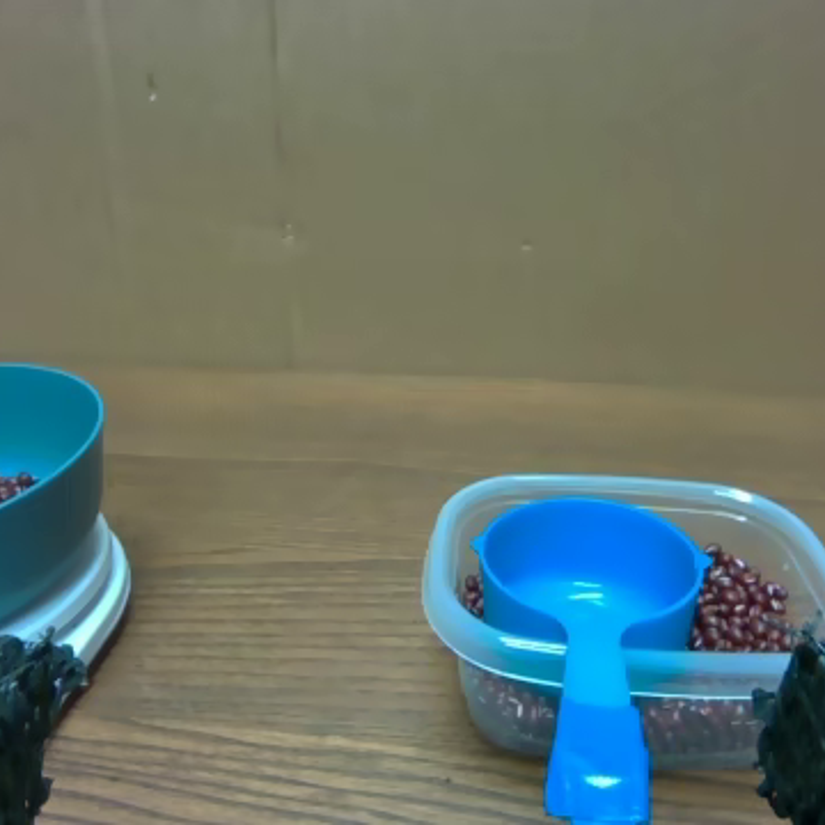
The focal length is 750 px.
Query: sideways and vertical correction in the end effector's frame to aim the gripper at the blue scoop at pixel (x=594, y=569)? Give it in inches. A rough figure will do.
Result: Right: 3 in / down: 5 in
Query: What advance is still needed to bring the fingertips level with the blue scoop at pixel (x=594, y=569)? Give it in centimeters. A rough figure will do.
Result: ~20 cm
